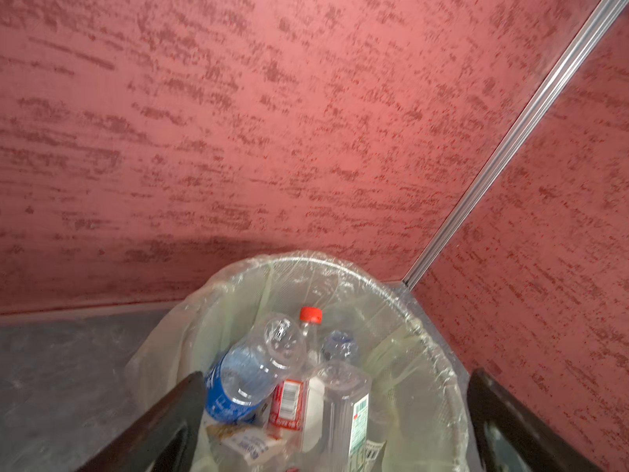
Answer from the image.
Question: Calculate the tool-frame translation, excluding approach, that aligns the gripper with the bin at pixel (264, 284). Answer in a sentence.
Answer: The alignment correction needed for the bin at pixel (264, 284) in the gripper frame is 3.2 inches left and 4.0 inches down.

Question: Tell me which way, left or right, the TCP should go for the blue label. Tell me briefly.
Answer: Should be left.

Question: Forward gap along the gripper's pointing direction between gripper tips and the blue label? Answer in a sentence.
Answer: I'd say 4.5 inches.

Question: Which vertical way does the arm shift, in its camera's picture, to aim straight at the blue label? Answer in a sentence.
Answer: It has to go down to point at the blue label.

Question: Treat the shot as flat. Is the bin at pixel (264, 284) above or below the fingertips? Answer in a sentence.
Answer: In the shot, the bin at pixel (264, 284) is above the fingertips.

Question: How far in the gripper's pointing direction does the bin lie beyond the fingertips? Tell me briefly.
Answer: 7.7 inches from the fingertips.

